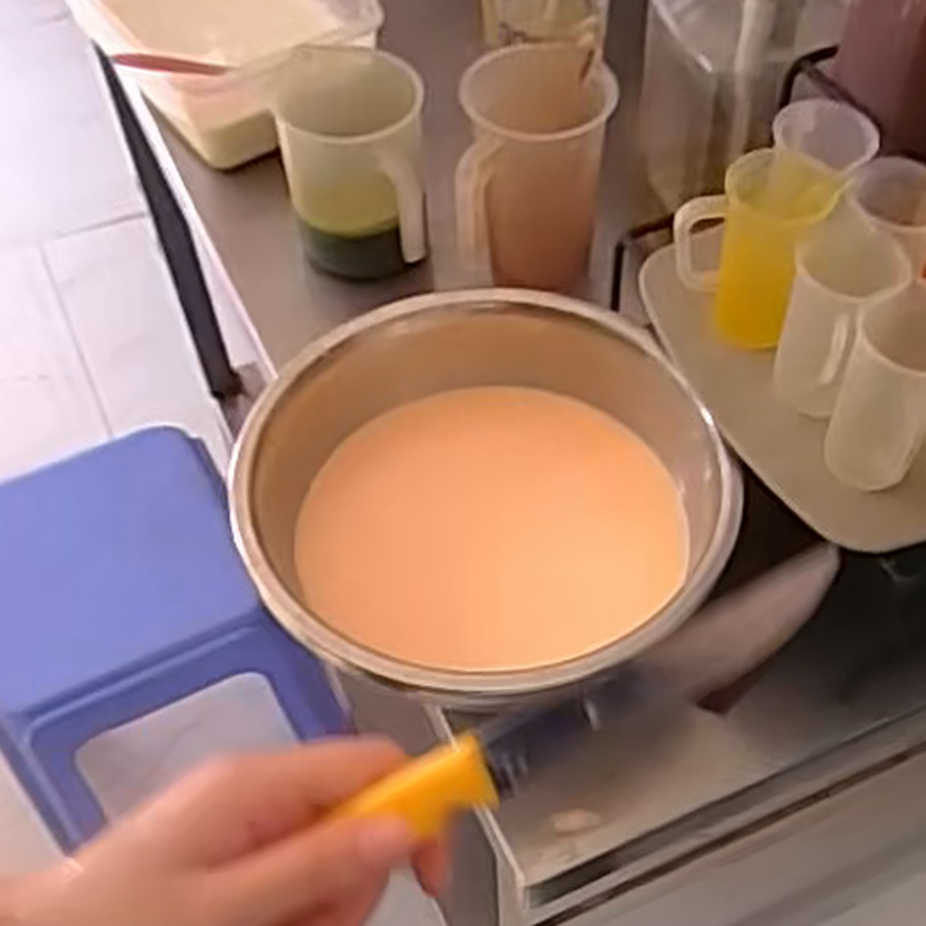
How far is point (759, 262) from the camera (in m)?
0.57
